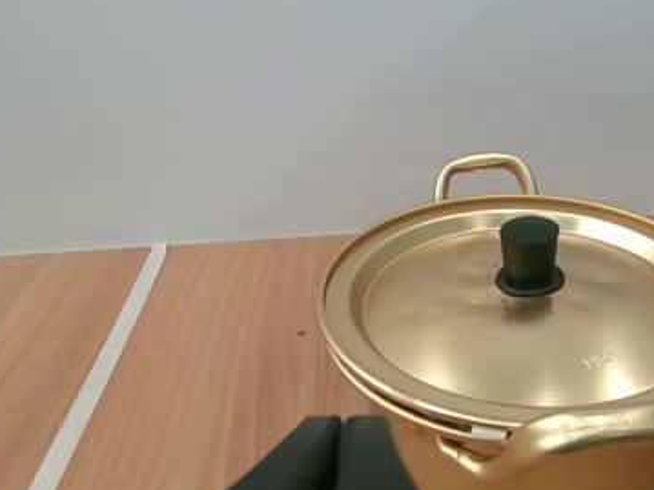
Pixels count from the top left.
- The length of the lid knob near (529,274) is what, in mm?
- approx. 31 millimeters
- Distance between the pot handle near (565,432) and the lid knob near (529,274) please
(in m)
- approx. 0.088 meters
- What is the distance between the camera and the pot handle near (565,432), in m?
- approx. 0.200 meters
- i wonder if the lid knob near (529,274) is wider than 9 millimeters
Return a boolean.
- true
